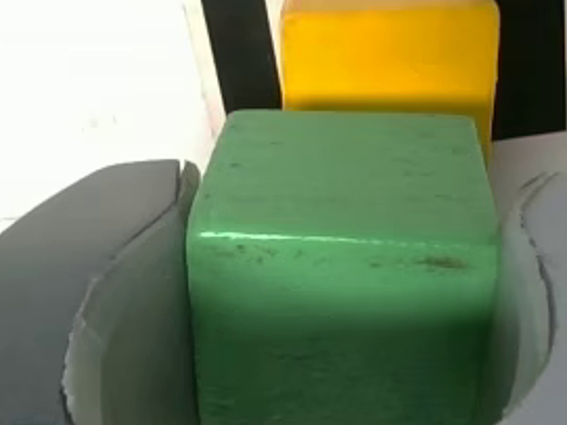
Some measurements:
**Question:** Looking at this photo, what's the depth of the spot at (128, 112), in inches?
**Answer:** Roughly 10.0 in from the viewpoint.

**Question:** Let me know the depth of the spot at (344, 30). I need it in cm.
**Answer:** Maybe 15.7 cm.

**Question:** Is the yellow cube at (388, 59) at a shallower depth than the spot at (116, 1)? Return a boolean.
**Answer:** True

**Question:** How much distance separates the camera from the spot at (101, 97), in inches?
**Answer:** 9.9 in, roughly.

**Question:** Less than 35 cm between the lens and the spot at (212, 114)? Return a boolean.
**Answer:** True

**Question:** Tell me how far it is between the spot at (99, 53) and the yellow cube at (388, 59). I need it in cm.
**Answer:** About 11.6 cm apart.

